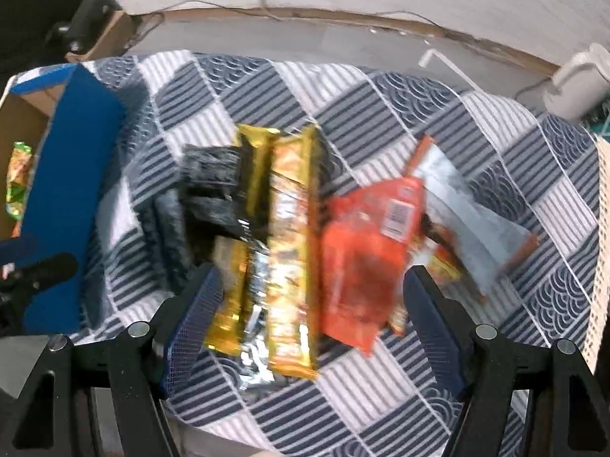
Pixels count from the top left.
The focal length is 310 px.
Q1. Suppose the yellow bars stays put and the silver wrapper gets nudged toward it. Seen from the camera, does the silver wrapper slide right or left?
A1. left

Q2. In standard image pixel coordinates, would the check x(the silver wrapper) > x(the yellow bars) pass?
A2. yes

